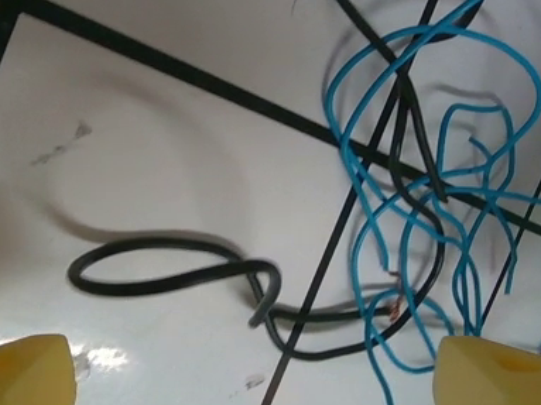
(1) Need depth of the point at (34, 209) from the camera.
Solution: roughly 10.5 cm
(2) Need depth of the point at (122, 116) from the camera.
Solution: roughly 10.9 cm
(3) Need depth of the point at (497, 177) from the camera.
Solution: roughly 20.0 cm
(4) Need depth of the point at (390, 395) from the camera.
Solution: roughly 20.0 cm
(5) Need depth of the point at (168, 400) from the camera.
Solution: roughly 14.2 cm
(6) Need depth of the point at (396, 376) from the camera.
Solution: roughly 20.2 cm
